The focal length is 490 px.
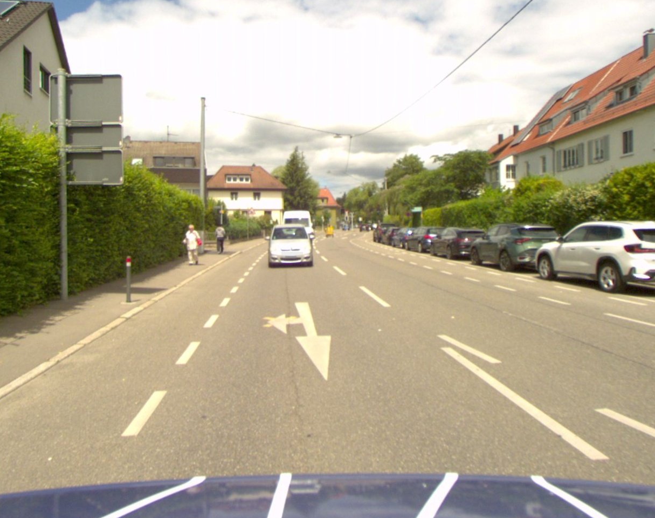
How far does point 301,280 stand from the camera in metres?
14.6

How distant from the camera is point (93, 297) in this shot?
11.0 metres

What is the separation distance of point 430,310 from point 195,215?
687 inches

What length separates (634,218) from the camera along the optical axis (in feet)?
53.8

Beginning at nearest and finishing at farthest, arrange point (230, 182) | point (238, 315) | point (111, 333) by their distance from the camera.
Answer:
point (111, 333), point (238, 315), point (230, 182)

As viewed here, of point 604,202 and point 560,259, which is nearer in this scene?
point 560,259

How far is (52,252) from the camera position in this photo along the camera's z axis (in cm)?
925

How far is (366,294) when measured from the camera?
1171cm

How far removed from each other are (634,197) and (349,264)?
9787mm

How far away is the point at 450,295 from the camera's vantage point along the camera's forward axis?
11507 millimetres

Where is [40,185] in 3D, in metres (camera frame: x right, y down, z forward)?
(-5.39, -1.36, 8.66)

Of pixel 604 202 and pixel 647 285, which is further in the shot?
pixel 604 202

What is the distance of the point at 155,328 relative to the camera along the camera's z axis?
27.0ft

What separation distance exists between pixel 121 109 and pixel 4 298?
14.0ft

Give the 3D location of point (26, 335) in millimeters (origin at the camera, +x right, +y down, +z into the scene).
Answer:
(-4679, 1172, 7276)

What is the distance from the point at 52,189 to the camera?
895 cm

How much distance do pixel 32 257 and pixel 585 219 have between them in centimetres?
1788

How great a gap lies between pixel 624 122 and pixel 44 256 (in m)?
32.1

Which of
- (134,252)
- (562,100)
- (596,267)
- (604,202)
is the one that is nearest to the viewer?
(596,267)

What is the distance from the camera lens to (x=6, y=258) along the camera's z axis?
7377 millimetres

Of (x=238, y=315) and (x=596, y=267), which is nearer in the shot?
(x=238, y=315)

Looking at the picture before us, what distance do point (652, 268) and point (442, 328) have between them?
5729 millimetres

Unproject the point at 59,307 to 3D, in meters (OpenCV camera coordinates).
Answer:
(-5.37, 0.97, 9.37)
